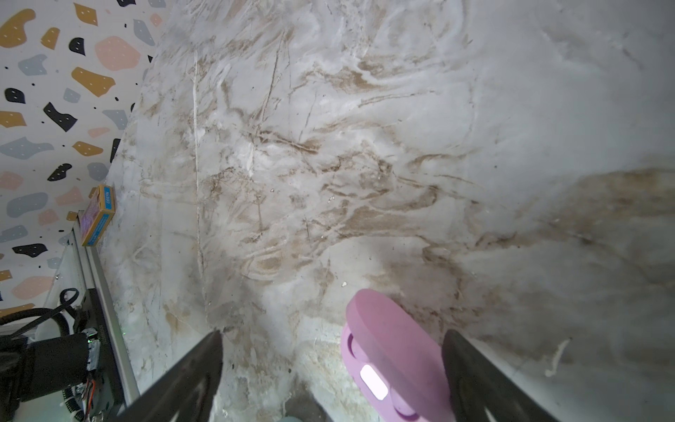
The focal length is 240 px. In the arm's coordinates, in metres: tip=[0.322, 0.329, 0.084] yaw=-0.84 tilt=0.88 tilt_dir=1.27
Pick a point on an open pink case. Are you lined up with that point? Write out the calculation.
Open pink case: at (394, 329)
Going straight down, the gripper lands at: (345, 336)
Gap right in the picture ≈ 0.020 m
Gap up in the picture ≈ 0.002 m
Picture right, in the arm's axes = (cos(yaw), sin(yaw)) = (cos(-0.84), sin(-0.84)) = (0.667, -0.745)
Picture up, in the arm's axes = (-sin(yaw), cos(yaw)) = (0.745, 0.667)
Move = gap right * picture right + gap up * picture up = 0.020 * (0.667, -0.745) + 0.002 * (0.745, 0.667) = (0.015, -0.014) m
New position = tip + move = (0.322, 0.329) + (0.015, -0.014) = (0.337, 0.315) m
Distance to move = sqrt(0.015^2 + (-0.014)^2) = 0.021 m
Lined up (within 0.02 m)? 0.021 >= 0.02, so no
